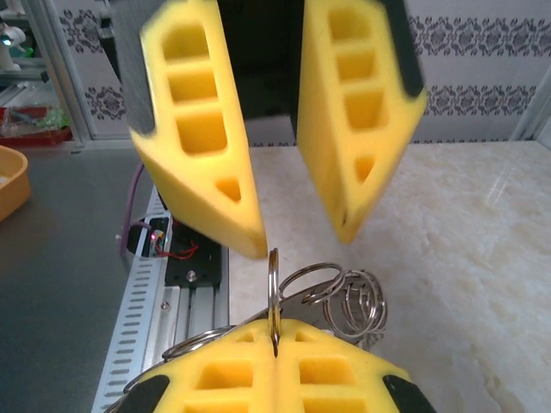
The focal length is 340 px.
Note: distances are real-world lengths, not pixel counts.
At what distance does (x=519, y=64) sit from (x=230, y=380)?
0.918 m

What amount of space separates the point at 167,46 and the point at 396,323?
0.401 metres

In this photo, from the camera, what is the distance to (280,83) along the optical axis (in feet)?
0.443

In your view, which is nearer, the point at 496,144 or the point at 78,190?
the point at 78,190

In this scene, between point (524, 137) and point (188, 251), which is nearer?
point (188, 251)

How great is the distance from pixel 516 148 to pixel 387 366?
0.867 metres

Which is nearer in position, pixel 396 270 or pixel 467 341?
pixel 467 341

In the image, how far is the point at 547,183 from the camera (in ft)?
2.099

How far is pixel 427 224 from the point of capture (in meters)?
0.539

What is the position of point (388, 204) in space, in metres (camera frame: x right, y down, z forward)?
(0.192, -0.010, 0.575)

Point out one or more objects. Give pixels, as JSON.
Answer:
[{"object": "keyring", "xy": [273, 271]}]

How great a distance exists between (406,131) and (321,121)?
0.023 m

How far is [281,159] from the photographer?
67.3 cm

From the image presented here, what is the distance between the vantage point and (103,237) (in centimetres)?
49.1

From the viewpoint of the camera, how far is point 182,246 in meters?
0.475

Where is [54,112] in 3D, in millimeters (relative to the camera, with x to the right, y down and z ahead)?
(-491, -218, 744)

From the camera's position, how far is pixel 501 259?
486mm

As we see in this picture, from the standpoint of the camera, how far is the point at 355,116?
3.46 inches
